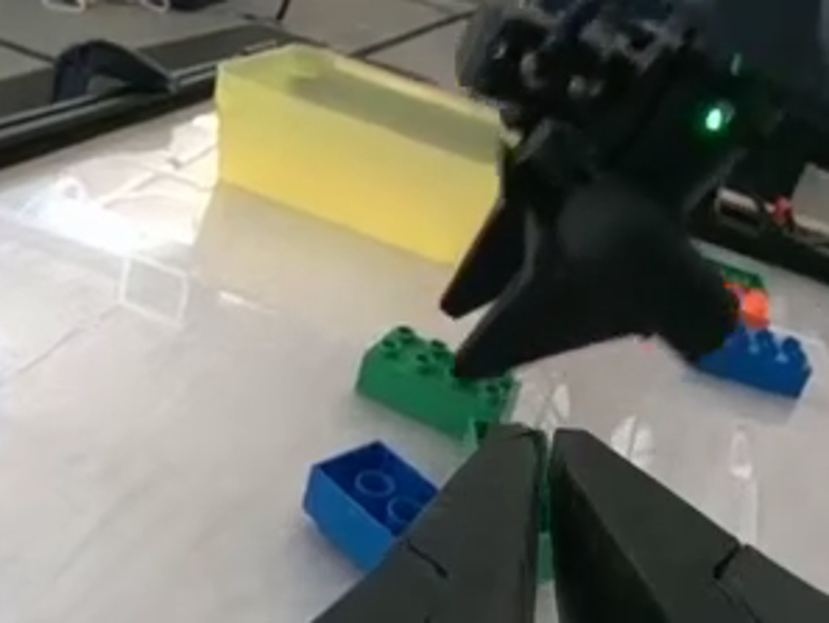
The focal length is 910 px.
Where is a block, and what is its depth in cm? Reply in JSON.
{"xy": [372, 493], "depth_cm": 30.1}
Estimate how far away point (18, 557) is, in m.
0.28
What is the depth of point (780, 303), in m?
0.60
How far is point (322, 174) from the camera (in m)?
0.53
